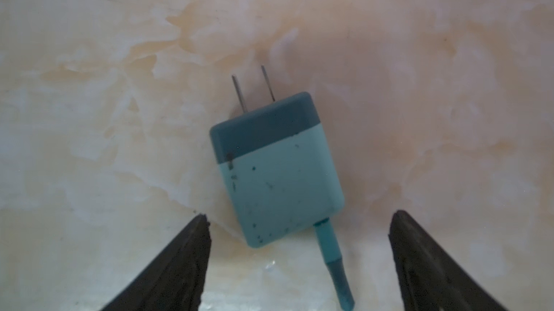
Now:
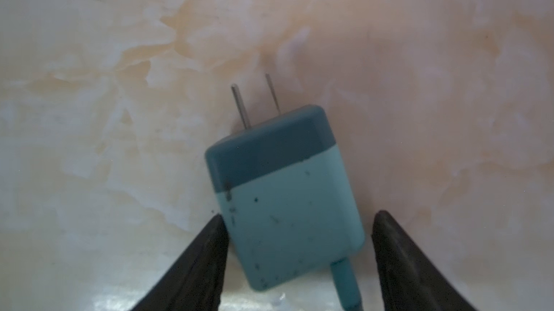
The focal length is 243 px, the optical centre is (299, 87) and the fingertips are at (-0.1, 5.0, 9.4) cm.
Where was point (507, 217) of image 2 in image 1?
[463, 190]
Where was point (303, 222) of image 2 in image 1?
[293, 186]
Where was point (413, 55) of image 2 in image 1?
[385, 54]
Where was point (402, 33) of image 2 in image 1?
[376, 34]
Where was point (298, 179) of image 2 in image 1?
[289, 151]
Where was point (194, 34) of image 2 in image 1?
[197, 32]
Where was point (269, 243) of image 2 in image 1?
[264, 205]
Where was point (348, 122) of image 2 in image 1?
[332, 110]
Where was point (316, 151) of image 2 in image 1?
[304, 128]
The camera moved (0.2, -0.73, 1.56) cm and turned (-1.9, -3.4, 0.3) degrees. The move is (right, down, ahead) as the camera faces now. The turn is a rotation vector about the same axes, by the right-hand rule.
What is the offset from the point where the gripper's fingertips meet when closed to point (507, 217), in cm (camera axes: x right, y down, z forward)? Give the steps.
Same point in image 1: (463, 190)
Lens distortion: small
Without the rotation = (463, 190) rotated by (1.9, 3.4, -0.3) degrees = (483, 184)
Disparity in y = 184 - 217 = -33 px
Pixels from centre = 184 - 87 = 97 px
Depth = (focal length · move down - pixels from centre · move ahead) / disparity = (243 · (-0.73) - 97 · 1.56) / (-33) = (-177.39 - 151.32) / (-33) = -328.71 / (-33) = 10.0 cm
Right of the camera ≈ 8.6 cm
Down from the camera ≈ 5.0 cm
From the fingertips = (right, down, depth) - fingertips = (8.6, 5.0, 10.0) - (-0.1, 5.0, 9.4) = (8.7, 0.0, 0.6) cm
Between the fingers? no
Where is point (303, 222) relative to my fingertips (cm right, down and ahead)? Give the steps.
Same point in image 1: (293, 186)
Lens distortion: small
Without the rotation = (293, 186) rotated by (1.9, 3.4, -0.3) degrees = (308, 177)
Disparity in y = 177 - 222 = -45 px
Pixels from centre = 177 - 87 = 90 px
Depth = (focal length · move down - pixels from centre · move ahead) / disparity = (243 · (-0.73) - 90 · 1.56) / (-45) = (-177.39 - 140.4) / (-45) = -317.79 / (-45) = 7.1 cm
Right of the camera ≈ 0.1 cm
Down from the camera ≈ 3.7 cm
From the fingertips = (right, down, depth) - fingertips = (0.1, 3.7, 7.1) - (-0.1, 5.0, 9.4) = (0.2, -1.3, -2.3) cm
Between the fingers? no
